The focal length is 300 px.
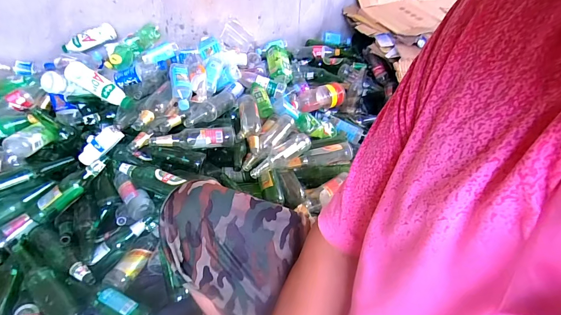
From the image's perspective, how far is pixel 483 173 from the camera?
182 mm

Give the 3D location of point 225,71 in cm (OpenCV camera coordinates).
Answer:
(-19.8, -31.0, 106.2)

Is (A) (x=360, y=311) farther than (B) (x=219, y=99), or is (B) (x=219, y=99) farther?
(B) (x=219, y=99)

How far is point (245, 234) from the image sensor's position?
17.27 inches

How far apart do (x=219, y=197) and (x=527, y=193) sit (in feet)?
1.255

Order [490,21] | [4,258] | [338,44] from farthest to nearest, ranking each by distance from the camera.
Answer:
[338,44] > [4,258] > [490,21]

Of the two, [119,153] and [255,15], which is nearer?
[119,153]

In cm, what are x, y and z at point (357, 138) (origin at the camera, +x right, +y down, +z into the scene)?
(31.1, -7.7, 118.6)

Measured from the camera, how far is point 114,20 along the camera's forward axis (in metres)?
1.161

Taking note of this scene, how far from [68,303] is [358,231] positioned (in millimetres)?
821

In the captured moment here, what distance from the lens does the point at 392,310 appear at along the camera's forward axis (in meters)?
0.240

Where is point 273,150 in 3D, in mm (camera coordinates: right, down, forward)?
(-23, -23, 979)

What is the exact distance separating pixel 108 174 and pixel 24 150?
22.0 cm

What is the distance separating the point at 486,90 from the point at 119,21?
52.70 inches

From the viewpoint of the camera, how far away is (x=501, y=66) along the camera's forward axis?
0.631ft

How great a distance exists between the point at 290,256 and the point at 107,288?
24.08 inches

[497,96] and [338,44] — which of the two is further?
[338,44]

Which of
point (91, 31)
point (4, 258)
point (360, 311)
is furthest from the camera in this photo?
point (91, 31)

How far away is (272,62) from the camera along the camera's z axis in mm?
1260

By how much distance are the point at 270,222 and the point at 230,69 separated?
772 millimetres

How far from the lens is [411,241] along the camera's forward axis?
0.224 m

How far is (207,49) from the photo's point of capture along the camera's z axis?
3.753 ft

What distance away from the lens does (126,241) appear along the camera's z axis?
2.814ft
